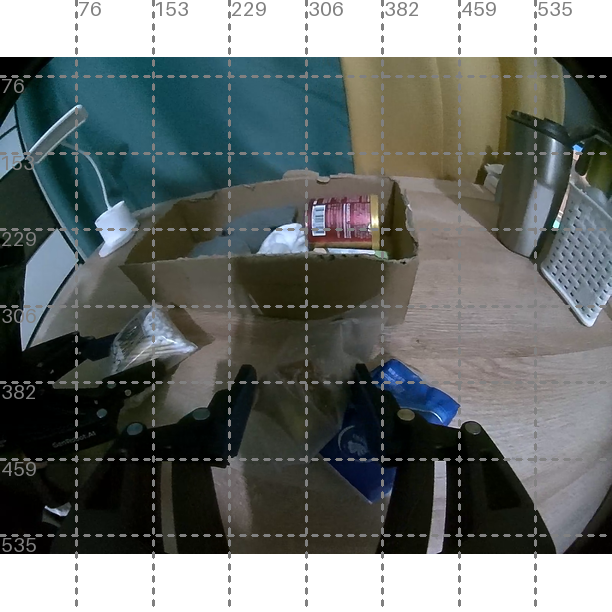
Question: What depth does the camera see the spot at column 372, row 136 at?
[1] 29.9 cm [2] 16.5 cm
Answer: 1

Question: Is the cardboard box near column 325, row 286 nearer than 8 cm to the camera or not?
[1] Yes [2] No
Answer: 2

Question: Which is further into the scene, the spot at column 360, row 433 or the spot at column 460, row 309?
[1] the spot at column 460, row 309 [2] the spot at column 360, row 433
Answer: 1

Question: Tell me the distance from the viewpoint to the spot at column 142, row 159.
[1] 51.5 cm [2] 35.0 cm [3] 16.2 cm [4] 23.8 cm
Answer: 2

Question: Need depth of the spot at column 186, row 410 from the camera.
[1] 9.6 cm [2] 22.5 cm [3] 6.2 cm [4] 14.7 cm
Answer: 4

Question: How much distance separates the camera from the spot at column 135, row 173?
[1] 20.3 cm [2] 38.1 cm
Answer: 2

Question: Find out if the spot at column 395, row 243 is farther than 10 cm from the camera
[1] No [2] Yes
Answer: 2

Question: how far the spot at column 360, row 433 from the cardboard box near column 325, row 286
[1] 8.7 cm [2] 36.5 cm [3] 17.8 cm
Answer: 1

